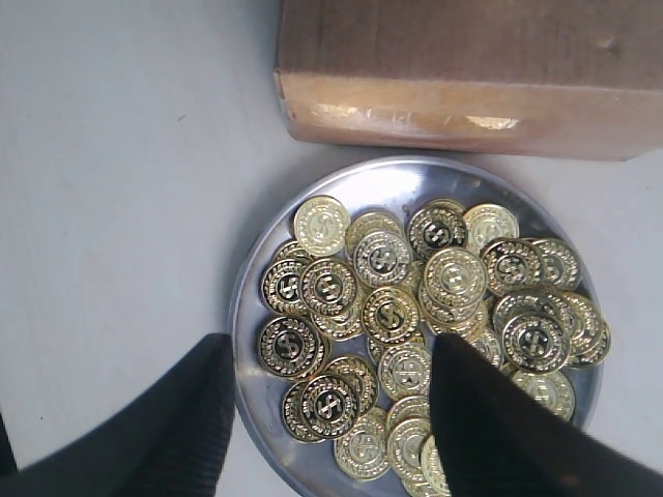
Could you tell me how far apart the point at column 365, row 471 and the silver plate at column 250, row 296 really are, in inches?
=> Roughly 4.6 in.
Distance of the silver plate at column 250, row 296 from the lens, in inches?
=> Roughly 11.5 in.
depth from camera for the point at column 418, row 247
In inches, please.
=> Roughly 11.6 in.
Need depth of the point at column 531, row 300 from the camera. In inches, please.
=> Roughly 11.1 in.
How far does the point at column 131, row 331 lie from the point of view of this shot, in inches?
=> Roughly 11.9 in.
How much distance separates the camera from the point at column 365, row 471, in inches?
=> Roughly 11.2 in.
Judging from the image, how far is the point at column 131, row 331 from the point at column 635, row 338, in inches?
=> Roughly 11.4 in.
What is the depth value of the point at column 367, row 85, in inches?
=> Roughly 8.1 in.
